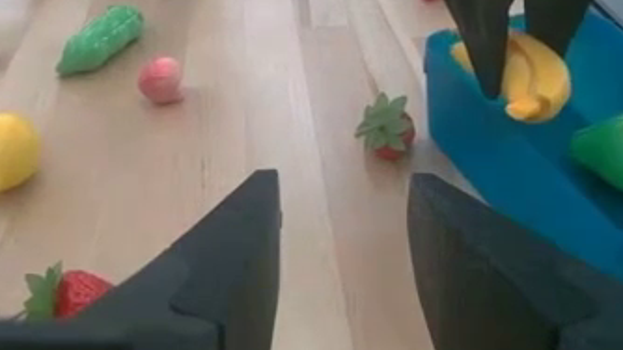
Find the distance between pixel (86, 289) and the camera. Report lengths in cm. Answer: That's 28.7 cm.
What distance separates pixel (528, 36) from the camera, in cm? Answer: 34.7 cm, roughly.
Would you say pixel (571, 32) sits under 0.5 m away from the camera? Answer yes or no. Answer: yes
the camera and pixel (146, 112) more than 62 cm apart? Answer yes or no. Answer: no
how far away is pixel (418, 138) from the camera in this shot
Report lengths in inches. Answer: 16.1 in, roughly.
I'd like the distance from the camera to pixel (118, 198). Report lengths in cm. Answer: The depth is 36.8 cm.
